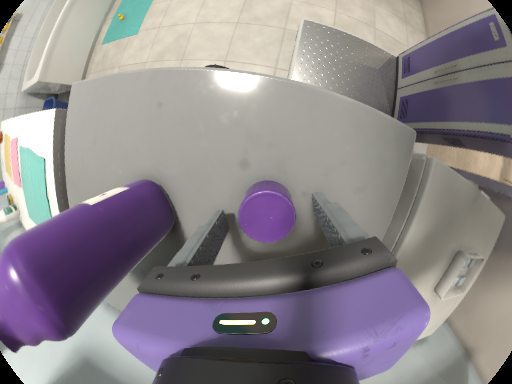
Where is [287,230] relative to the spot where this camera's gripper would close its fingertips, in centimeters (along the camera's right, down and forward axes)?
(1.8, 1.7, -1.0)

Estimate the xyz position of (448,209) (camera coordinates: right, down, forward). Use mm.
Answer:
(338, 31, 188)

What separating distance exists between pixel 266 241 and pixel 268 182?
6.2cm

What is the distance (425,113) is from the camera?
1.498 ft

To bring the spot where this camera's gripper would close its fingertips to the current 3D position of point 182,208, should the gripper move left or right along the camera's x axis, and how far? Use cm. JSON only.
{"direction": "left", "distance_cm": 10.8}

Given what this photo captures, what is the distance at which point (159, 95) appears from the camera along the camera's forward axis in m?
0.182

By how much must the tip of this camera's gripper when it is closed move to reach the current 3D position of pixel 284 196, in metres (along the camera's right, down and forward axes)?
(0.013, -0.017, -0.019)

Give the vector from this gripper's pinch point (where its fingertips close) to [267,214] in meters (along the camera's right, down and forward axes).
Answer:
(-0.002, 0.000, -0.013)

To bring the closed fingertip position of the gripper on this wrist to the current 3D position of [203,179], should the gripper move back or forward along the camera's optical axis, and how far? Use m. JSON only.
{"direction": "forward", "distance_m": 0.024}

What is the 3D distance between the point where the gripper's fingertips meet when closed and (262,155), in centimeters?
6.2

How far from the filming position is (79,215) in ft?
0.311

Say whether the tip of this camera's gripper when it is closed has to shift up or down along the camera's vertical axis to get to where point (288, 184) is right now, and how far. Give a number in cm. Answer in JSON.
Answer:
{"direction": "up", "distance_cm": 2.9}

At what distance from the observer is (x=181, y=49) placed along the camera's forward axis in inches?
34.05

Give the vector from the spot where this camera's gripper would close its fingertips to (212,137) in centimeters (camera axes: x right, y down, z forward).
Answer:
(-6.2, -8.2, 0.9)

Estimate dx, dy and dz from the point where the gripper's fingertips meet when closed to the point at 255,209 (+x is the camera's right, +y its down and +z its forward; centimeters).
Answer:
(-1.4, -0.4, -1.4)

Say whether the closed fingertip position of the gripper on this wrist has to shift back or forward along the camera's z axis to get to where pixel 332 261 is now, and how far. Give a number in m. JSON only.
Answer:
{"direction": "back", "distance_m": 0.123}

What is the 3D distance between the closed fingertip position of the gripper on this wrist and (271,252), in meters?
0.073

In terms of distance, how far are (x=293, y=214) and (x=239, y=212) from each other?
5.1 cm

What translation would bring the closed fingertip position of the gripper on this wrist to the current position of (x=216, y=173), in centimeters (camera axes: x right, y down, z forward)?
(-5.8, -4.2, 2.1)

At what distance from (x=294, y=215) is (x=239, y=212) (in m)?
0.052
